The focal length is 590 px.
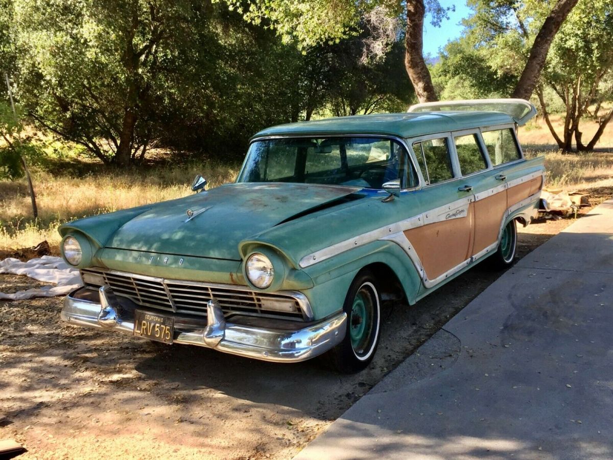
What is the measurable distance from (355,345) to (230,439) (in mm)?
1133

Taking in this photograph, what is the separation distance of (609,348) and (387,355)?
155 centimetres

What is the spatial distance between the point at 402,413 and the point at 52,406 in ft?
6.86

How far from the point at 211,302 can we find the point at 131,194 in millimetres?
9460

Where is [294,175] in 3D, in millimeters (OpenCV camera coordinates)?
(-99, -450, 4855)

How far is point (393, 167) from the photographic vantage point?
450 cm

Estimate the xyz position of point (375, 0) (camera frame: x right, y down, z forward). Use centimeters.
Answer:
(140, -463, 1185)

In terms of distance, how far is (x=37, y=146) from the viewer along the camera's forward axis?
12781 mm

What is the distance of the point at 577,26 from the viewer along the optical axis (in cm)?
1945

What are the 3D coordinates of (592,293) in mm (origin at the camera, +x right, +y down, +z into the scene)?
(2602, 578, 5336)

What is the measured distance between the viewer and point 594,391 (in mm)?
3516

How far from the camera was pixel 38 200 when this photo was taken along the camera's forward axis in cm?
1304

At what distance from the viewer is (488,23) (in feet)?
74.9

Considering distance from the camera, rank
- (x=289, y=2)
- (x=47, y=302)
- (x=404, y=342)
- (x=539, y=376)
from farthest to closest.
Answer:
(x=289, y=2)
(x=47, y=302)
(x=404, y=342)
(x=539, y=376)

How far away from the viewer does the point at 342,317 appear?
3455 mm

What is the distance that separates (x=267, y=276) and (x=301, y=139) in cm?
190

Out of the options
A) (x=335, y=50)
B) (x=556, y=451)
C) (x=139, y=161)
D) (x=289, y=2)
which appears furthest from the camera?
(x=335, y=50)

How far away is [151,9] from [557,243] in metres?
12.3

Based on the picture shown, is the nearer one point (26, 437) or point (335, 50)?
point (26, 437)

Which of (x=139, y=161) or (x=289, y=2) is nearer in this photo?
(x=289, y=2)

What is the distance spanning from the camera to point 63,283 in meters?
6.07

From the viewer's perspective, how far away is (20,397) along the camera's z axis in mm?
3668

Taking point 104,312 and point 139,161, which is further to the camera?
point 139,161
